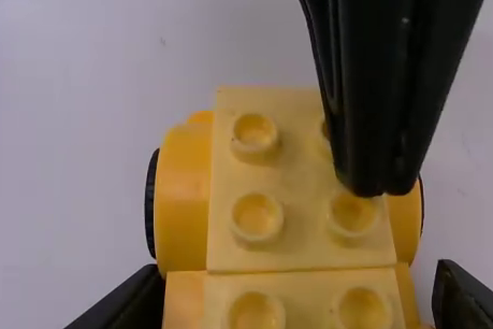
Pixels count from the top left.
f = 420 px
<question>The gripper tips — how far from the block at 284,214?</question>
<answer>34 millimeters.</answer>
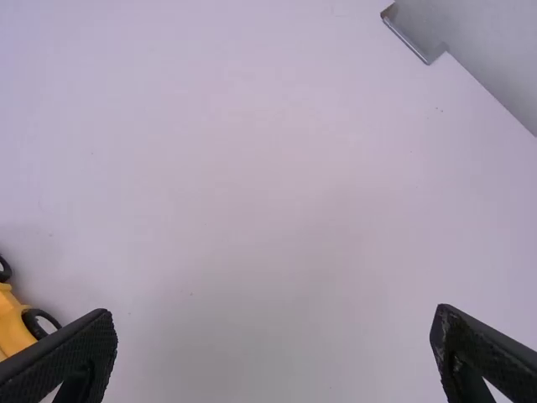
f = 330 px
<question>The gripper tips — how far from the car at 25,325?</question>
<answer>140 millimeters.</answer>
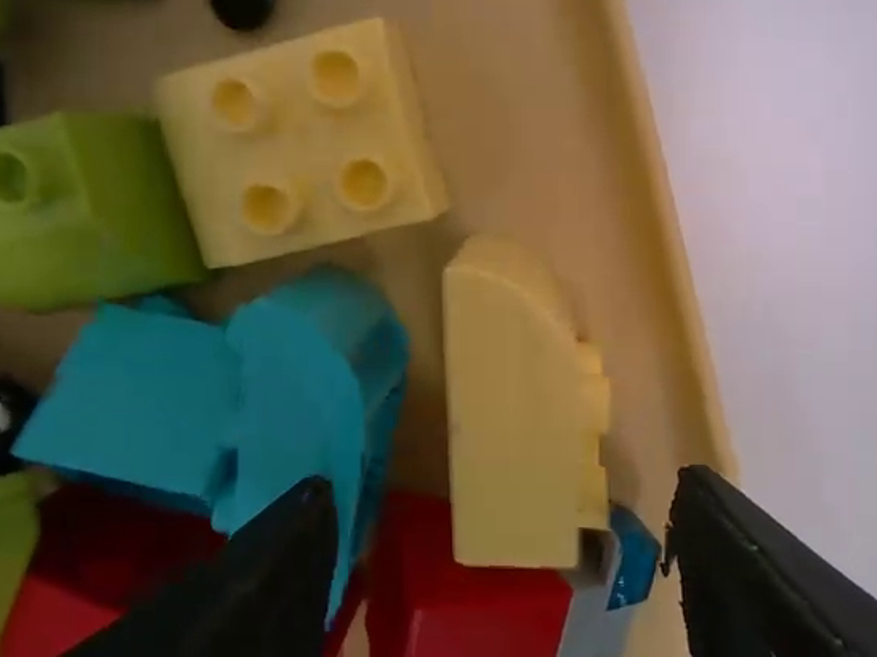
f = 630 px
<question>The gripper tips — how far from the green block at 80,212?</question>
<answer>78 millimeters.</answer>
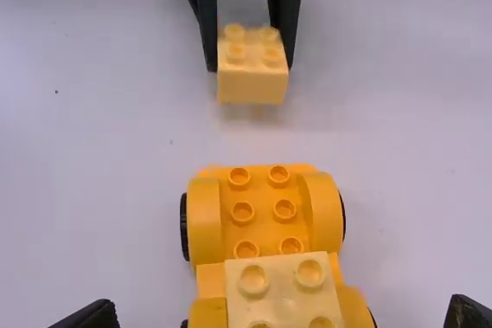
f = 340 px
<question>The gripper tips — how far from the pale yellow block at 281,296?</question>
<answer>6 millimeters.</answer>
